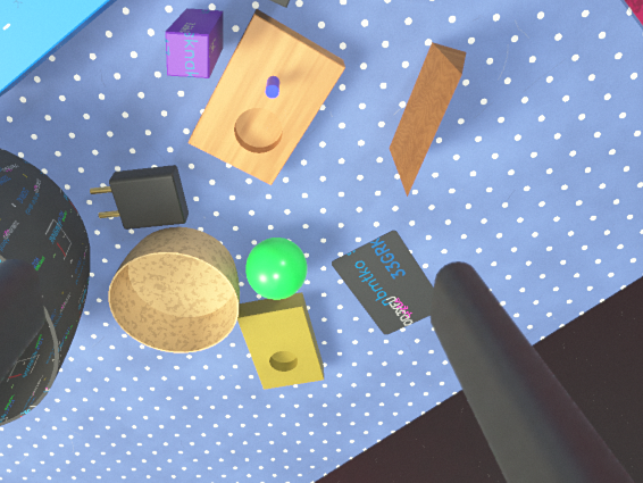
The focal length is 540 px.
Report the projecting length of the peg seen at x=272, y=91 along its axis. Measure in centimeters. Roughly 2 centimetres
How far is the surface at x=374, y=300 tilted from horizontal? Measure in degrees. Roughly 0 deg
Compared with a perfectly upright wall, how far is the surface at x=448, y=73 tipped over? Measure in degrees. Roughly 0 deg
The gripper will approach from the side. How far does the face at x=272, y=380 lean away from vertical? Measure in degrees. Roughly 90 deg
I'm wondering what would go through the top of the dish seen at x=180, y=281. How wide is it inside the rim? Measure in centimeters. Roughly 9 centimetres
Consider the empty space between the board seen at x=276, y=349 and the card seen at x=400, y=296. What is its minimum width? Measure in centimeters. Roughly 3 centimetres
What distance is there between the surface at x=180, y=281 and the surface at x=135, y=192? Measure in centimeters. Roughly 8 centimetres
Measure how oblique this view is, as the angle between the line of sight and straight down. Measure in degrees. Roughly 34 deg
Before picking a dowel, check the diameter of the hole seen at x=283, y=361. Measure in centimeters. Roughly 2 centimetres
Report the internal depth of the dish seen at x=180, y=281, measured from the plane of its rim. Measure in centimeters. Roughly 3 centimetres
